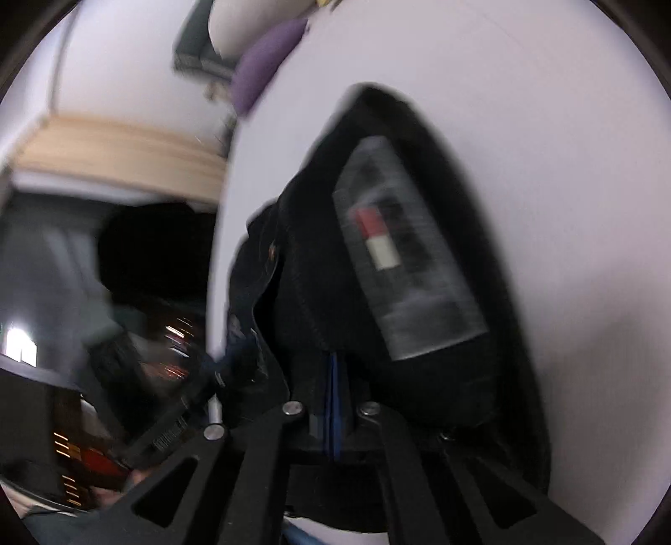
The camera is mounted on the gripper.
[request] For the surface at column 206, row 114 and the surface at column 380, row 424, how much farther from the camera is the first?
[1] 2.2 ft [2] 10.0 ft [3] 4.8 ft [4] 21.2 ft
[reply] [3]
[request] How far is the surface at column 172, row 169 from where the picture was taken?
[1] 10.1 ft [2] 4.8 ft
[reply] [2]
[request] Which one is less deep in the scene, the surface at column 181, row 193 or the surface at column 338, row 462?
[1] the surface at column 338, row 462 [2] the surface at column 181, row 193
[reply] [1]
